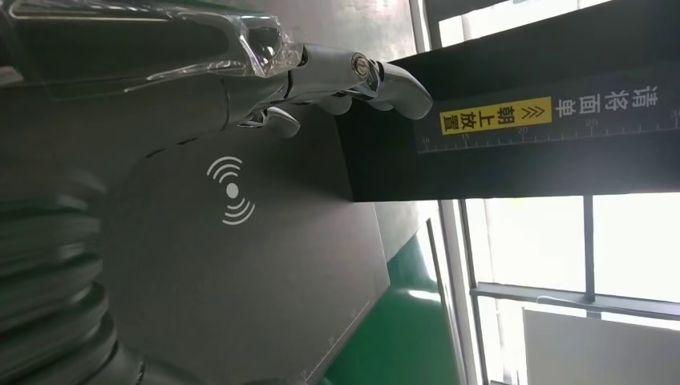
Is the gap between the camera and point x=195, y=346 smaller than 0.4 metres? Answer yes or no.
Yes.
